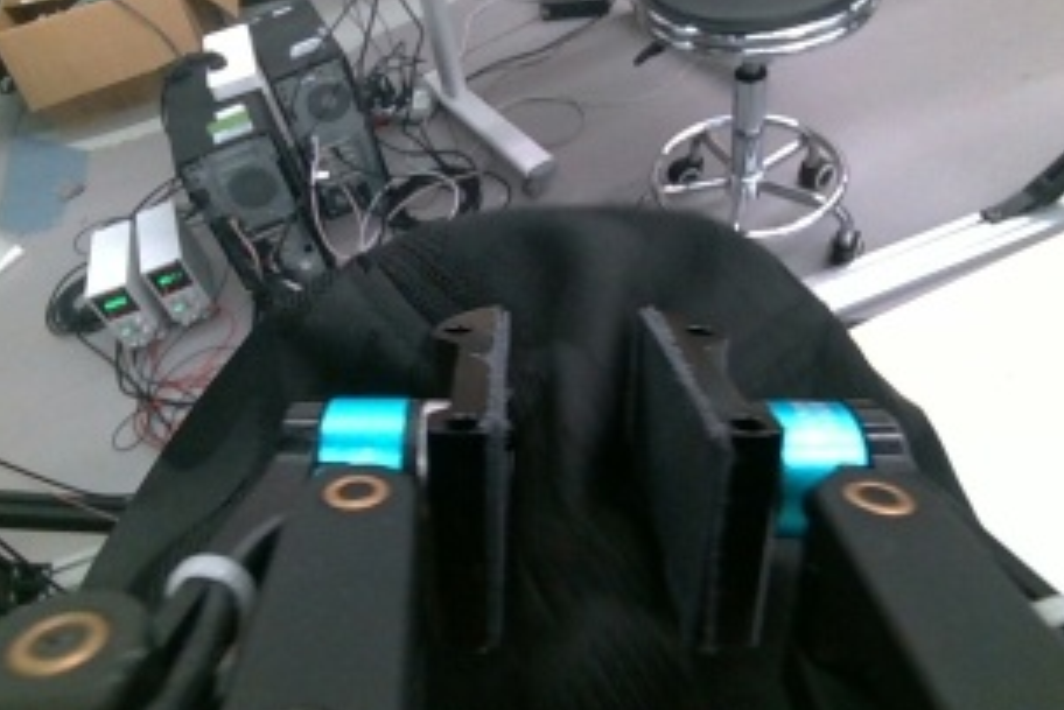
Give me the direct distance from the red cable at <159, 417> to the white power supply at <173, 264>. 278 millimetres
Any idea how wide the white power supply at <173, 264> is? 118 millimetres
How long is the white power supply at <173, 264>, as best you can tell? 237 millimetres
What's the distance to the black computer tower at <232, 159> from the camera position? 1234 millimetres
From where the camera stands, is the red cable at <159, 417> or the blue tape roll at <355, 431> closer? The blue tape roll
